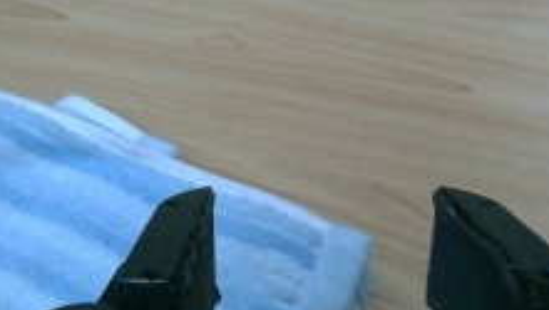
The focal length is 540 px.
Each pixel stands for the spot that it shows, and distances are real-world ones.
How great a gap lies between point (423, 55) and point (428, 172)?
60 millimetres

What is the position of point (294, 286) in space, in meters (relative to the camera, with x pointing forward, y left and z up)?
(0.135, -0.005, -0.034)

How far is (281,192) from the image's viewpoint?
0.18 meters

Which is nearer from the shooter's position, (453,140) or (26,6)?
(453,140)

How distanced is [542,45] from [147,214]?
17.3 cm

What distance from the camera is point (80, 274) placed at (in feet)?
0.47

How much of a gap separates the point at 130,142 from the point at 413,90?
107 millimetres

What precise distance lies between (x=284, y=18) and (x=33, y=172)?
0.13 meters

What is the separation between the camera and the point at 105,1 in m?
0.25

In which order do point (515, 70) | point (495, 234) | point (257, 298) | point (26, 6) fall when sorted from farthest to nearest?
point (26, 6) > point (515, 70) > point (257, 298) > point (495, 234)

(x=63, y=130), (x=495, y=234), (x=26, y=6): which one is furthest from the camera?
(x=26, y=6)

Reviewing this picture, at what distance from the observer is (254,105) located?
205 millimetres

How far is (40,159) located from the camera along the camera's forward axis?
16.5cm

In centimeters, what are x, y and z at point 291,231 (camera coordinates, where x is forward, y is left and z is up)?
(14.3, -0.5, -2.1)

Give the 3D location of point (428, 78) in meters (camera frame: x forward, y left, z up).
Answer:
(0.213, -0.060, 0.030)

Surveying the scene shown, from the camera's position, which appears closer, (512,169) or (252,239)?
(252,239)

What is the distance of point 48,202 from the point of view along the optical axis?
158mm

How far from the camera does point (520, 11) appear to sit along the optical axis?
0.24 meters

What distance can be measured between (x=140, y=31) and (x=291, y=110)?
81 millimetres

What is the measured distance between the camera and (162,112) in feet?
0.67

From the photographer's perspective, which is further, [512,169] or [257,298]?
[512,169]

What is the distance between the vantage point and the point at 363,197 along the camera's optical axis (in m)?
0.18
